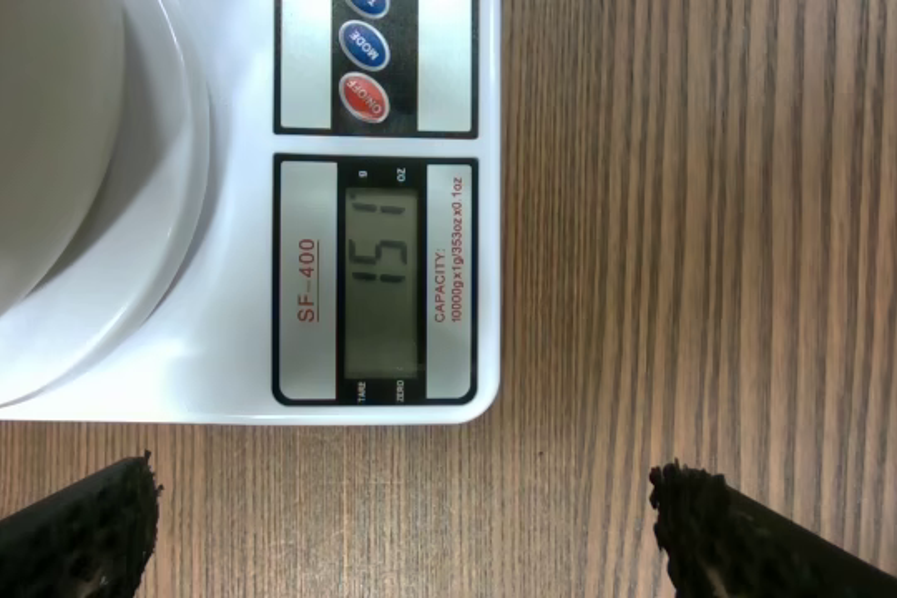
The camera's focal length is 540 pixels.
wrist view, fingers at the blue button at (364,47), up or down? up
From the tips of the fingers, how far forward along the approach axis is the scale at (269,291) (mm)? 61 millimeters
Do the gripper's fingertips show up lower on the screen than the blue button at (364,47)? yes
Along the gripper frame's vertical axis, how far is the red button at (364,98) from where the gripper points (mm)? 57 millimeters up
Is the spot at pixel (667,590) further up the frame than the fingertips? no
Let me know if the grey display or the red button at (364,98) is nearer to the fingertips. the grey display
